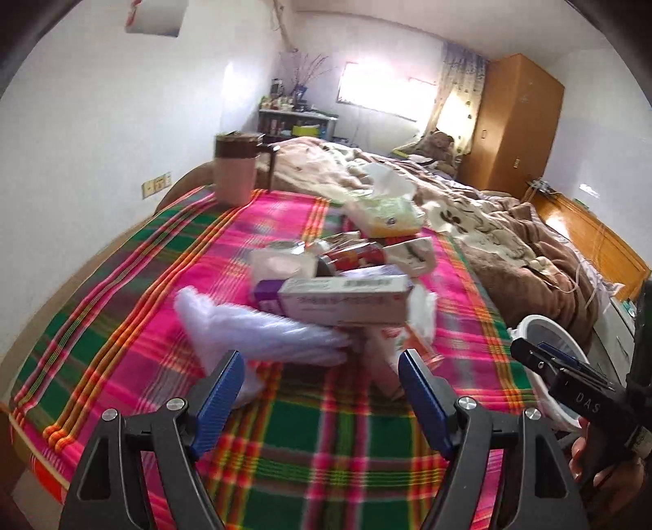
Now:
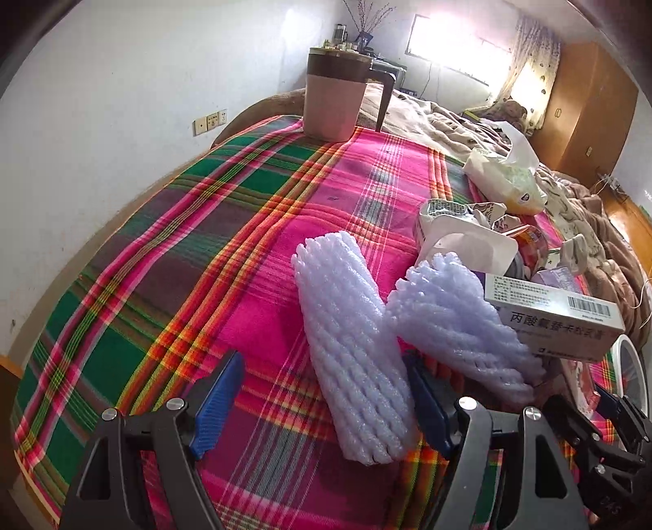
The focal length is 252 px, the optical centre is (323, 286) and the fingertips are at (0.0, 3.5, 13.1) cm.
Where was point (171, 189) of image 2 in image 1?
[122, 251]
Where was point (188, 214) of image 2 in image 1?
[132, 266]
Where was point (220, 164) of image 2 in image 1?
[153, 232]
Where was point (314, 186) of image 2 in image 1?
[210, 244]
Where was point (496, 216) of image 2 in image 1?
[343, 242]
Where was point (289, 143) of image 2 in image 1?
[201, 213]
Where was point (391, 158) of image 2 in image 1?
[275, 214]
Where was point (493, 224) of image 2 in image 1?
[333, 248]
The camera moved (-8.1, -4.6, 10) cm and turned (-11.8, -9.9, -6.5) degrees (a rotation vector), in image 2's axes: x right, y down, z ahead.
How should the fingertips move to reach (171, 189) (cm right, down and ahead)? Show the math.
Same point in image 1: (122, 251)
Lens distortion: too large to triangulate
Estimated depth ≈ 19.3 cm
Right of the camera ≈ -14.3 cm
Down from the camera ≈ -9.1 cm
From the fingertips = (right, down, depth) - fingertips = (-14.3, -9.1, 19.3) - (0.0, 3.5, 13.1) = (-14.3, -12.6, 6.2) cm
Would the fingertips close on that exact spot? no
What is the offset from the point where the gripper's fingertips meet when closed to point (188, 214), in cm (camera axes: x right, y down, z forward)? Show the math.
Same point in image 1: (132, 266)
Lens distortion: too large to triangulate
Estimated depth ≈ 17.5 cm
Right of the camera ≈ -10.9 cm
Down from the camera ≈ -5.8 cm
From the fingertips = (right, down, depth) - fingertips = (-10.9, -5.8, 17.5) - (0.0, 3.5, 13.1) = (-10.9, -9.3, 4.4) cm
Would the fingertips close on that exact spot? no
